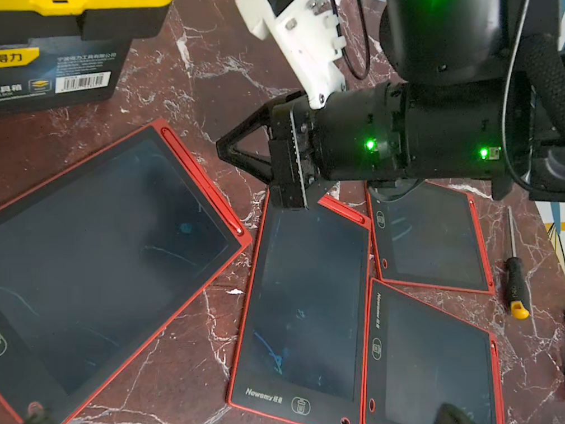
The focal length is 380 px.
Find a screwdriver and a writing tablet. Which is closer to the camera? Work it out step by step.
Screwdriver: at (517, 275), depth ≈ 55.1 cm
Writing tablet: at (65, 278), depth ≈ 28.1 cm
Compare the depths: 28.1 < 55.1
Answer: writing tablet
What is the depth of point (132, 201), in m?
0.33
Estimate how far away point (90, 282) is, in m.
0.29
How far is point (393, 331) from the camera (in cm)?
42.0
